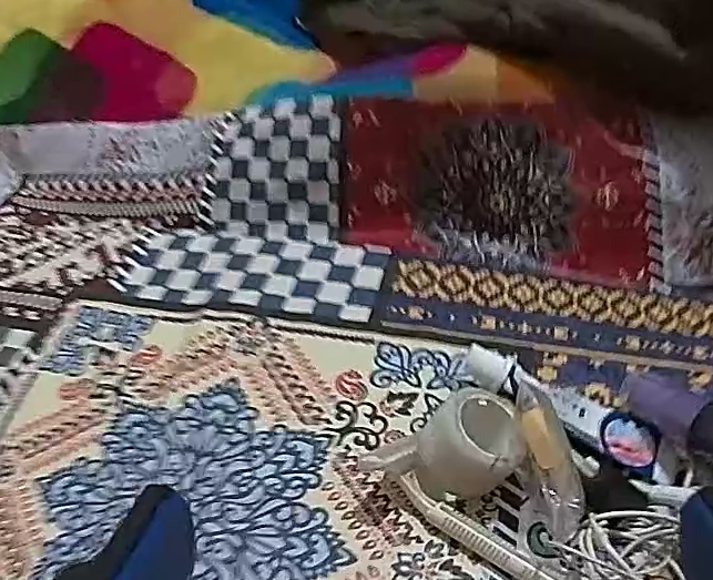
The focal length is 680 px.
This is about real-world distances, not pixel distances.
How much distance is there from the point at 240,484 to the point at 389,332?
10.6 centimetres

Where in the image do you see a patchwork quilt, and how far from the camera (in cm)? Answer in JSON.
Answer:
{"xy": [257, 308], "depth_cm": 34.4}

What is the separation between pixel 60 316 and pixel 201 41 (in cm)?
32.2

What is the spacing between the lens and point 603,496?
0.24 meters

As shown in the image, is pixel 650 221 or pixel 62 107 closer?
pixel 650 221

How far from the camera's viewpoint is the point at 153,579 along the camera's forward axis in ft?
0.32

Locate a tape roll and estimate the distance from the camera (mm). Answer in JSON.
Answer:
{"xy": [476, 441], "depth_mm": 240}

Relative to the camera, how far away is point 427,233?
451 mm

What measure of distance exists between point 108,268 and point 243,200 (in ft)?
0.40

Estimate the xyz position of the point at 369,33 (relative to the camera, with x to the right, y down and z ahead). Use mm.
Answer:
(7, -200, 507)

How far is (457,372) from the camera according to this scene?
30.5 centimetres

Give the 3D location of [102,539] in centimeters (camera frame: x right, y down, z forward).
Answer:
(-10.3, 9.8, 24.6)

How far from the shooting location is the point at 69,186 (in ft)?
1.77

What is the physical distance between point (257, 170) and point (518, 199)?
18.0cm

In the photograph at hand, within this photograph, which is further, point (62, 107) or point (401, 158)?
point (62, 107)

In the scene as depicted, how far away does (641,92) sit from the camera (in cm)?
39.4

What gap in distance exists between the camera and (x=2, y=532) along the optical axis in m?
0.25

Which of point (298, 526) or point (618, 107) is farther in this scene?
point (618, 107)

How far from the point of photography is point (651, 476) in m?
0.25
